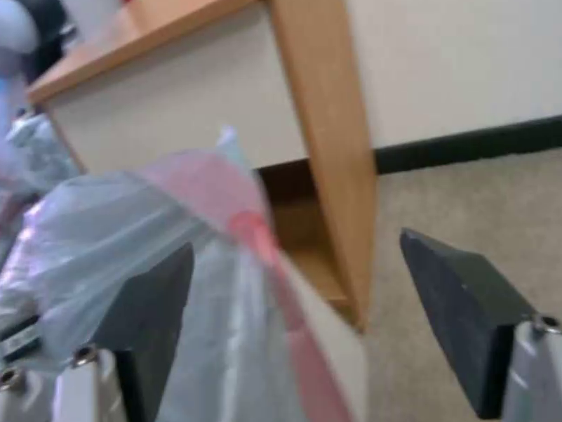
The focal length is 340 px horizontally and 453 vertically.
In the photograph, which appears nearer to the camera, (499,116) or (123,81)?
(123,81)

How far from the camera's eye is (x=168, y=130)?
0.457 meters

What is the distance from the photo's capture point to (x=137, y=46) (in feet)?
1.236

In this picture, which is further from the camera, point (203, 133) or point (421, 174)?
point (421, 174)

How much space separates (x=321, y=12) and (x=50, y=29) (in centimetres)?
128.7

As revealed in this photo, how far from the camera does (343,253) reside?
0.500m

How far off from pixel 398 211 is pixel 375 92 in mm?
196

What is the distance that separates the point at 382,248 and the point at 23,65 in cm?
142.8

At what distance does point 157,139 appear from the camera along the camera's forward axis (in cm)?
46.9

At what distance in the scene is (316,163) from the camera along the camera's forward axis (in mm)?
430

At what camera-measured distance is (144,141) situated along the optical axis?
1.560 ft

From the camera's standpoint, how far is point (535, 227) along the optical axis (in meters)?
0.577

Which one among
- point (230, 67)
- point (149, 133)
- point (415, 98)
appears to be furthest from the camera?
point (415, 98)

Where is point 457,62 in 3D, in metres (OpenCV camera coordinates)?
(0.340, -0.215, 0.669)

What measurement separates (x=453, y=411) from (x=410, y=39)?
0.495 m

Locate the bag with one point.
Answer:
(217, 250)

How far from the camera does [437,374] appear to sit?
50.1 cm

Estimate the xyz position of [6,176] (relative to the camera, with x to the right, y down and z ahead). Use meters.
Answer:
(-0.748, -0.070, 0.905)
